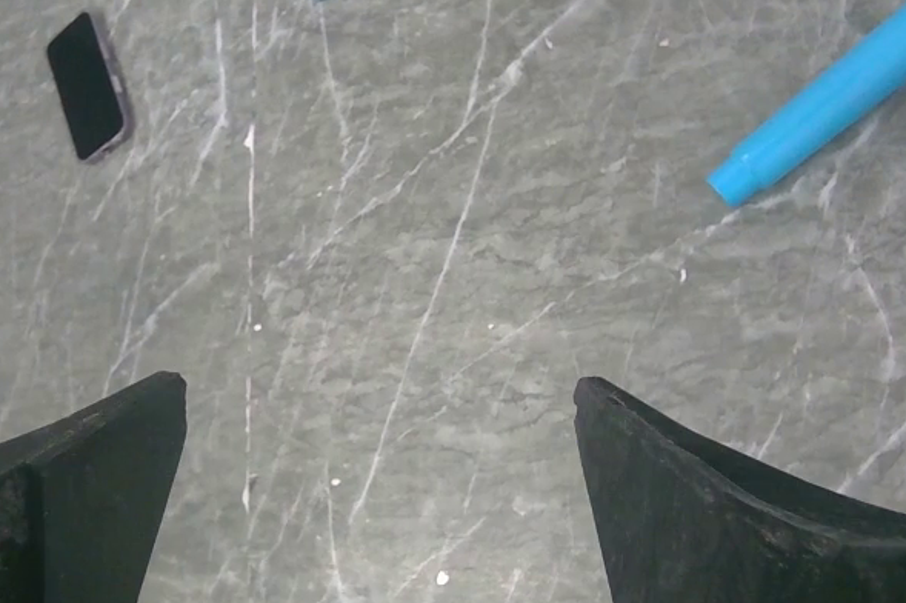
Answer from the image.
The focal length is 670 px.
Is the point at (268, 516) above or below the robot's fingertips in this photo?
below
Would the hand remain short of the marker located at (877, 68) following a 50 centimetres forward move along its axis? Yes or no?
no
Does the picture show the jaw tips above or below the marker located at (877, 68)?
below
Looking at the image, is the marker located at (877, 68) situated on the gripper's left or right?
right
